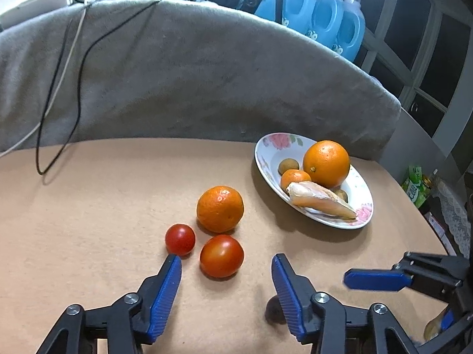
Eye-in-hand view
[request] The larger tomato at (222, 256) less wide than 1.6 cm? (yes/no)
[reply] No
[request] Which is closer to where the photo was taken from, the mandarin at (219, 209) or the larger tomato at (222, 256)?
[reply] The larger tomato
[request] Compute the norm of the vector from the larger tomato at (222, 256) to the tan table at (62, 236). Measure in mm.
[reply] About 139 mm
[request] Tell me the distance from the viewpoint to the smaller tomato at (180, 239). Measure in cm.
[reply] About 15.1 cm
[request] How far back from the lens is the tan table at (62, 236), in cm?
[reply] About 13.6 cm
